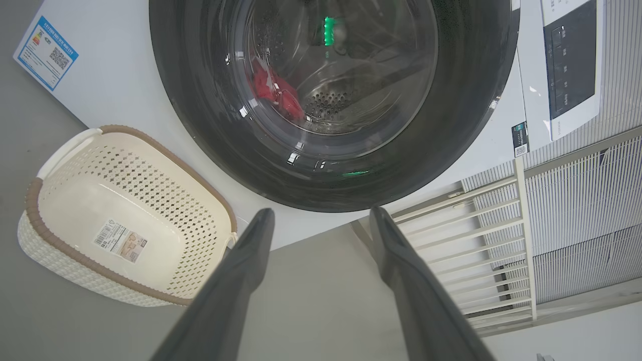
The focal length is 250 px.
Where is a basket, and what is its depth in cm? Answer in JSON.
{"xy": [128, 224], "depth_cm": 47.9}
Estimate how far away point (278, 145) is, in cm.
45.9
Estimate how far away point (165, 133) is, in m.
0.45
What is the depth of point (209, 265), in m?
0.47
